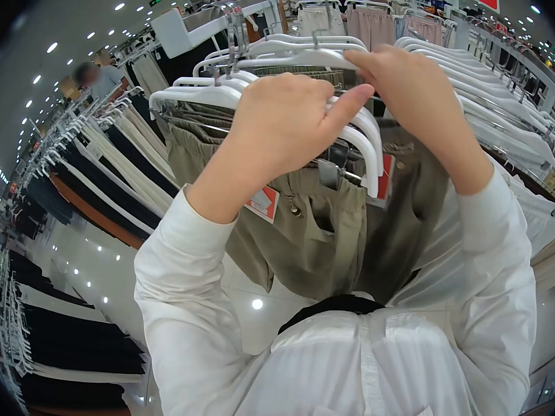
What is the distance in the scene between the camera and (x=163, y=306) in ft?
0.66

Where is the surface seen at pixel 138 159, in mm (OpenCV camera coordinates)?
(-912, -328, 1155)

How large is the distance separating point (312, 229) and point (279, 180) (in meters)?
0.10

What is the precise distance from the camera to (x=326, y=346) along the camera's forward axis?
0.21 m

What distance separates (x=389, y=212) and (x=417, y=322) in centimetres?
17.8

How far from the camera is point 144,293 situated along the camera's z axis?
0.682 ft

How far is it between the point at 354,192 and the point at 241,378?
235mm

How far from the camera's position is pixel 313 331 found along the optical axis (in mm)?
234

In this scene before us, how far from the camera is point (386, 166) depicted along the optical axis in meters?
0.26

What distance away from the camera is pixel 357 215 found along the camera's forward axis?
22.4cm

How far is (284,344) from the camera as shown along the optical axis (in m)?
0.23

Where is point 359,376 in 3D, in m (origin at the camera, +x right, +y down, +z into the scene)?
(0.086, 0.177, 0.160)

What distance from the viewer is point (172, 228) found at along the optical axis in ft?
0.61

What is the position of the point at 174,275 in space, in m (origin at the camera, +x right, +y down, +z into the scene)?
(-0.110, 0.070, 0.199)

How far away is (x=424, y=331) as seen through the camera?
0.593 ft
